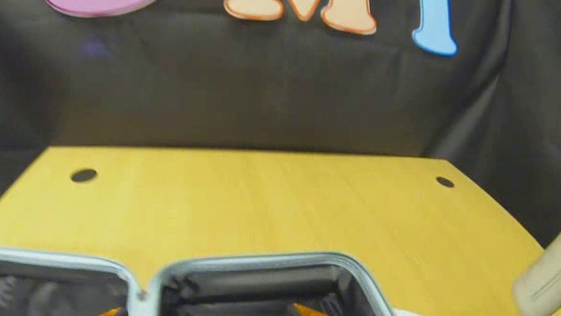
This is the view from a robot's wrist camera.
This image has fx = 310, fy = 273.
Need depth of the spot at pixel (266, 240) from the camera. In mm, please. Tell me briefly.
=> 446 millimeters from the camera.
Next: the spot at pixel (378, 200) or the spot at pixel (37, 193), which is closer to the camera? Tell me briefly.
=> The spot at pixel (37, 193) is closer.
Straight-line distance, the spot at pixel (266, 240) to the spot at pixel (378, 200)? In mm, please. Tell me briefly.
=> Roughly 297 millimeters.
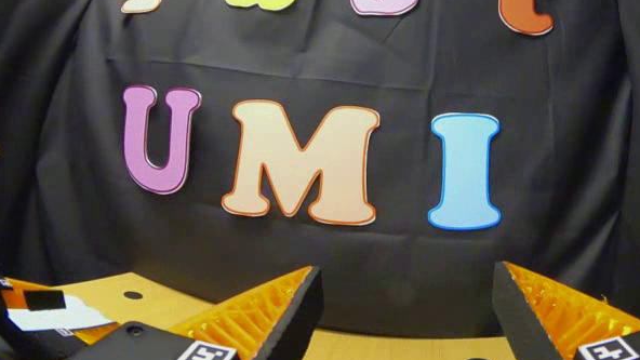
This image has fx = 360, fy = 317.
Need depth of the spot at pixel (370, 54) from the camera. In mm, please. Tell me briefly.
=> 816 millimeters from the camera.
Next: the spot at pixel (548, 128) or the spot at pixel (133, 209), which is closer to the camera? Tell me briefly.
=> The spot at pixel (548, 128) is closer.
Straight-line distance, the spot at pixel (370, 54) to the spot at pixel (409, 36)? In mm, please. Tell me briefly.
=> Roughly 120 millimeters.
